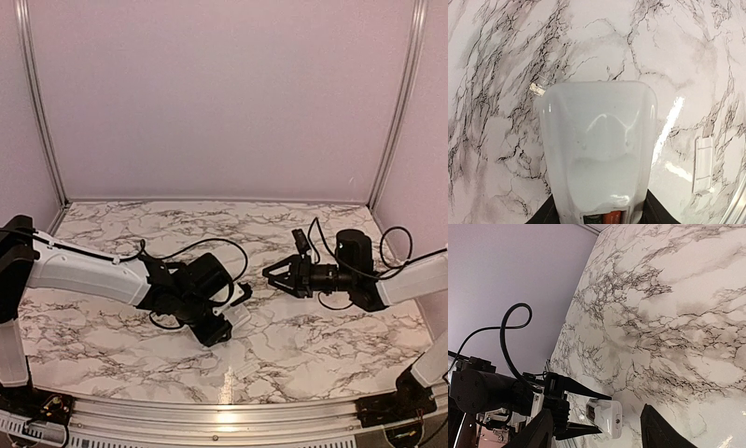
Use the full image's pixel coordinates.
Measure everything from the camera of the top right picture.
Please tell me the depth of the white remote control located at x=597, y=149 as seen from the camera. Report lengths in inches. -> 2.2
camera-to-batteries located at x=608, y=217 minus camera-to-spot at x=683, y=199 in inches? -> -2.4
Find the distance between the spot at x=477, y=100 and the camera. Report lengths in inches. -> 4.8
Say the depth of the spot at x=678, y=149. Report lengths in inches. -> 5.0
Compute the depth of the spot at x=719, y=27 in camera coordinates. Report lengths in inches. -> 5.4
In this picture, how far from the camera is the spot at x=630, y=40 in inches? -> 5.2
